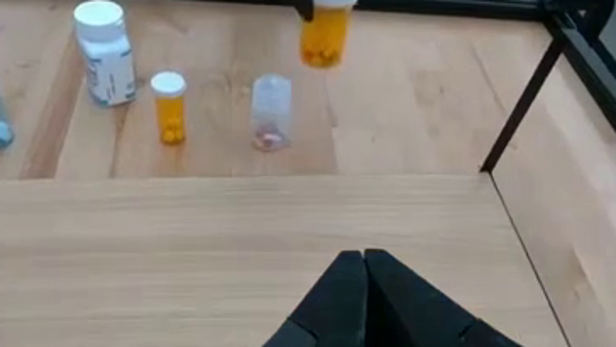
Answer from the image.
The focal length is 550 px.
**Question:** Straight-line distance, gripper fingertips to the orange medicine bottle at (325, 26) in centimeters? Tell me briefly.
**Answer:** 37.2 centimeters.

